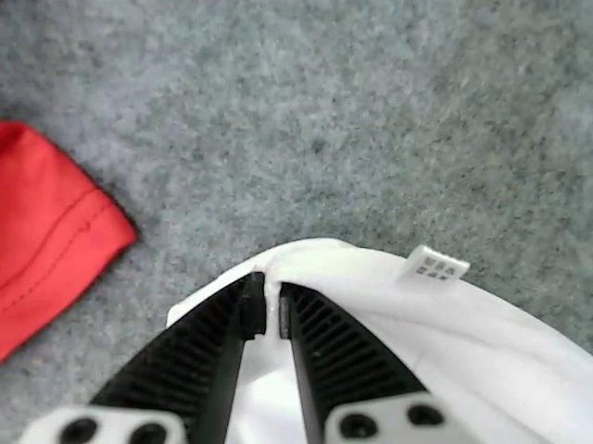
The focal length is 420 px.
For this image, determine the depth of the point at column 359, row 95. Tell me briefly. -> It's roughly 0.116 m from the lens.
What's the as-the-crow-flies distance from the point at column 15, row 227 to the point at column 187, row 183? Tell me briefly. -> That's roughly 0.048 m.
Tell me the distance from the viewpoint to the point at column 15, row 227. Tell me briefly. -> The point at column 15, row 227 sits about 0.116 m away.
